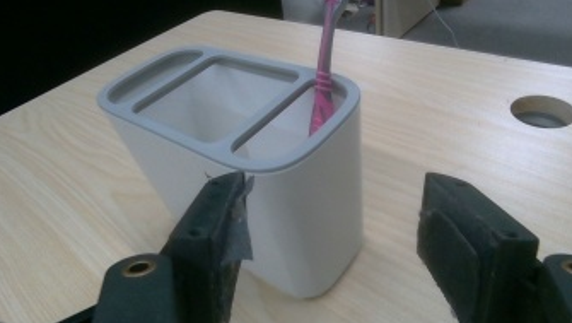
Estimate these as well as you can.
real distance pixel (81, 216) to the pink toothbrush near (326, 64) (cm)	25
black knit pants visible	No.
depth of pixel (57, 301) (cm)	26
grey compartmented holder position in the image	(280, 166)
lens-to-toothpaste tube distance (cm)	Not in this picture.
